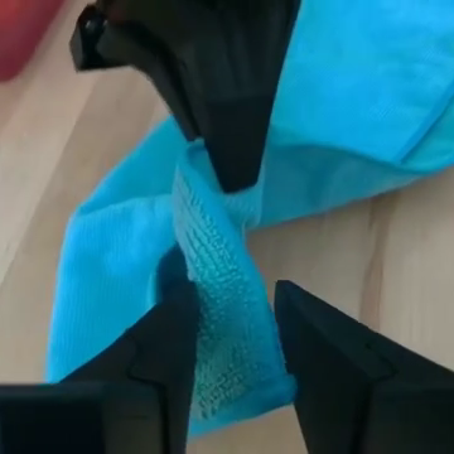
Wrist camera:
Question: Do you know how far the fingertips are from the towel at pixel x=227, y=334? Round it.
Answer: 1 centimetre

